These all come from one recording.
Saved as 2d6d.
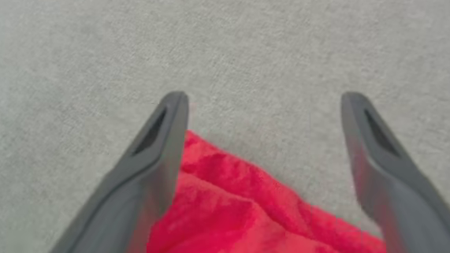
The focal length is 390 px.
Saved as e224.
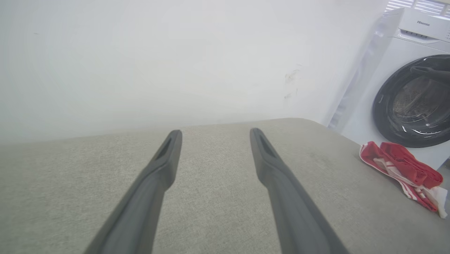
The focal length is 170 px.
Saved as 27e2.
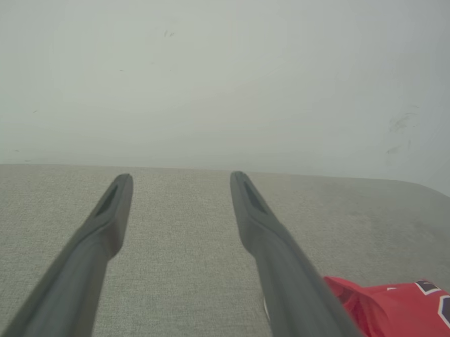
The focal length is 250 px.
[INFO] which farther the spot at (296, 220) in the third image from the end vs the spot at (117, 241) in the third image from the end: The spot at (296, 220) in the third image from the end.
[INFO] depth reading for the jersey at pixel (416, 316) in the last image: 24 centimetres.
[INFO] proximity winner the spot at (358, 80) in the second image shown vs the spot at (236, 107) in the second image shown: The spot at (236, 107) in the second image shown.
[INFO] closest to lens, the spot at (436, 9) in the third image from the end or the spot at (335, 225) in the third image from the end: The spot at (335, 225) in the third image from the end.
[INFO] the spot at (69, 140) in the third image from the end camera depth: 31 centimetres.
